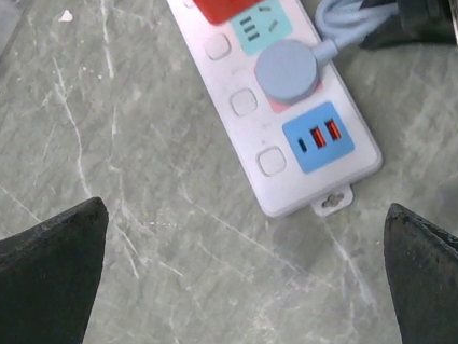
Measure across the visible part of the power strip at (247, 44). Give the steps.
Real size ~ 7.8 cm
Edge pixels: (197, 68), (308, 17)
Apparent size = sqrt((308 - 197)**2 + (68 - 17)**2) = 122 px
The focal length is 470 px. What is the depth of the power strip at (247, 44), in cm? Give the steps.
Distance from the camera = focal length * real size / apparent size = 470 * 7.8 / 122 = 30.0 cm
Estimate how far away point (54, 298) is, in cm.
11.1
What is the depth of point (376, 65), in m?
0.31
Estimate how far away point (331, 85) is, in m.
0.28
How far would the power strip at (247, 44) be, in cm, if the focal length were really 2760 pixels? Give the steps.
Distance from the camera = focal length * real size / apparent size = 2760 * 7.8 / 122 = 176.5 cm
